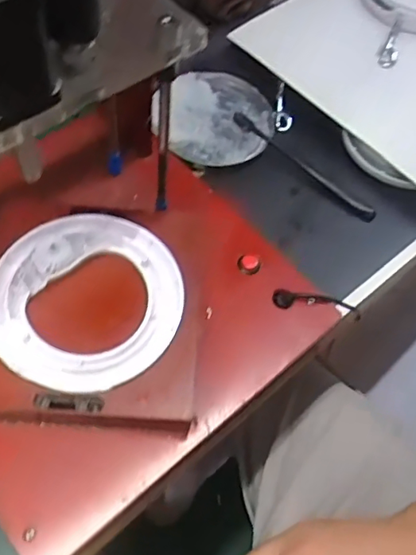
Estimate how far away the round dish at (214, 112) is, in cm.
57.1
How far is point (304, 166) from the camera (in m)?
0.530
